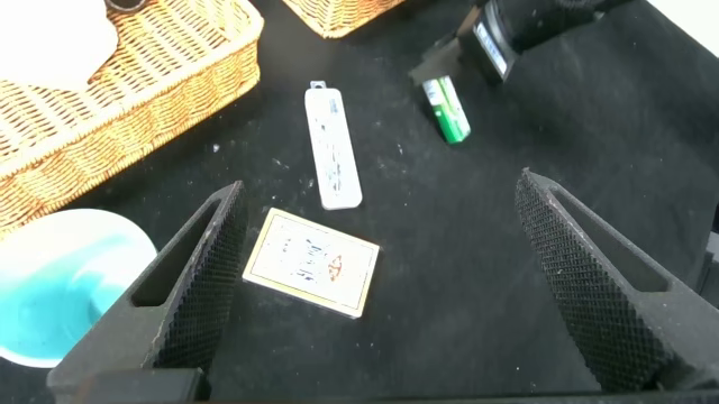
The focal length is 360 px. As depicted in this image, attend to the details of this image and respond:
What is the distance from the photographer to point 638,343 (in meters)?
0.071

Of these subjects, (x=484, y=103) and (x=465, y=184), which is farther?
(x=484, y=103)

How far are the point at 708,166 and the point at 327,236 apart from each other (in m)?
0.523

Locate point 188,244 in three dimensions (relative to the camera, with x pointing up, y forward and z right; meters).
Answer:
(-0.011, 0.090, -0.041)

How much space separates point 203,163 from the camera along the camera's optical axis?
0.318 m

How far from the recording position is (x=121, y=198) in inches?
11.41

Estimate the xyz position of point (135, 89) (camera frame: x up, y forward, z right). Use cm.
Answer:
(9.9, 32.1, -19.3)

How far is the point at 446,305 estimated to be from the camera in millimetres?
321

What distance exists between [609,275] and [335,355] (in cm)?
24.1

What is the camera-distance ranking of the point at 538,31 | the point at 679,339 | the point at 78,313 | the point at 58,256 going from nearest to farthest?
the point at 679,339, the point at 58,256, the point at 78,313, the point at 538,31

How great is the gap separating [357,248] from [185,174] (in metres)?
0.160

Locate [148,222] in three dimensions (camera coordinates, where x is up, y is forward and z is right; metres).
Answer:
(-0.018, 0.287, -0.162)

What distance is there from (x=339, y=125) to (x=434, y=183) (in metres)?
0.111

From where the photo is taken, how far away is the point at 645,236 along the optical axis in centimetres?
40.6

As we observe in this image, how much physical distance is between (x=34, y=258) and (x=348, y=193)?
0.721ft

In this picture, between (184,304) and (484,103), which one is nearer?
(184,304)

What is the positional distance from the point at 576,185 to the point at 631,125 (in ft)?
0.490

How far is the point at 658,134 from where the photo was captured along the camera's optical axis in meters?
0.475

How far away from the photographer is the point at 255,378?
0.866 feet

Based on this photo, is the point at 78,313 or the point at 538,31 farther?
the point at 538,31

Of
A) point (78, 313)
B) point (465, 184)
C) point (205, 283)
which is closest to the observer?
point (205, 283)

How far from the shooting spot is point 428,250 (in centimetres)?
33.7

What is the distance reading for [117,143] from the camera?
27.2 cm
